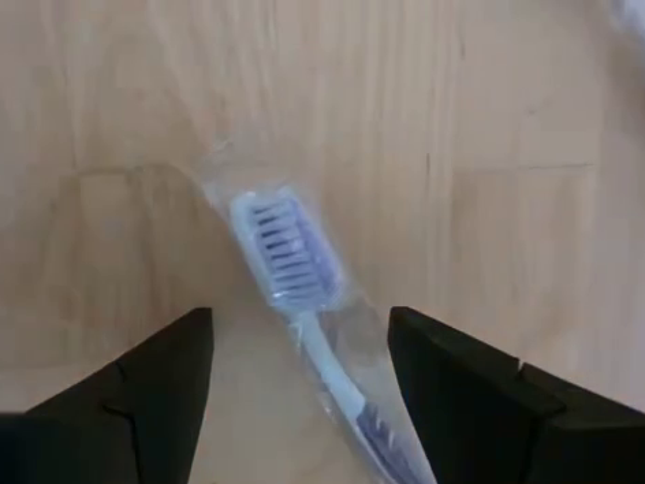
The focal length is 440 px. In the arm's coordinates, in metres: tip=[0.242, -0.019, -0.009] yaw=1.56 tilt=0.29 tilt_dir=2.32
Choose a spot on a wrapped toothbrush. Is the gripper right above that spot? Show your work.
Wrapped toothbrush: pixel (289, 267)
Spot straight below the gripper: (300, 322)
Gap right in the picture ≈ -0.004 m
Gap up in the picture ≈ 0.015 m
Picture right, in the arm's axes = (cos(yaw), sin(yaw)) = (cos(1.56), sin(1.56)) = (0.011, 1.000)
Picture up, in the arm's axes = (-sin(yaw), cos(yaw)) = (-1.000, 0.011)
Move = gap right * picture right + gap up * picture up = -0.004 * (0.011, 1.000) + 0.015 * (-1.000, 0.011) = (-0.015, -0.004) m
New position = tip + move = (0.242, -0.019) + (-0.015, -0.004) = (0.227, -0.023) m
Distance to move = sqrt((-0.015)^2 + (-0.004)^2) = 0.016 m
Lined up (within 0.02 m)? 0.016 < 0.02, so yes
